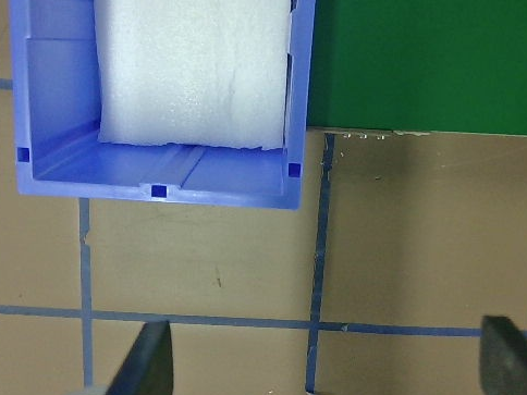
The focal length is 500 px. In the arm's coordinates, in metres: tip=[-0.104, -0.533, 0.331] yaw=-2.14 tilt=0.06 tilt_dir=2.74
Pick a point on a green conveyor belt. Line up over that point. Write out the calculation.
Green conveyor belt: at (440, 36)
Spot straight below the gripper: (299, 181)
Gap right in the image ~ 0.117 m
Gap up in the image ~ 0.100 m
Image right, in the arm's axes = (cos(yaw), sin(yaw)) = (cos(-2.14), sin(-2.14)) = (-0.539, -0.842)
Image up, in the arm's axes = (-sin(yaw), cos(yaw)) = (0.842, -0.539)
Move = gap right * image right + gap up * image up = 0.117 * (-0.539, -0.842) + 0.100 * (0.842, -0.539) = (0.021, -0.152) m
New position = tip + move = (-0.104, -0.533) + (0.021, -0.152) = (-0.083, -0.685) m
Distance to move = sqrt(0.021**2 + (-0.152)**2) = 0.153 m
Lined up already (within 0.02 m)? 0.153 >= 0.02, so no
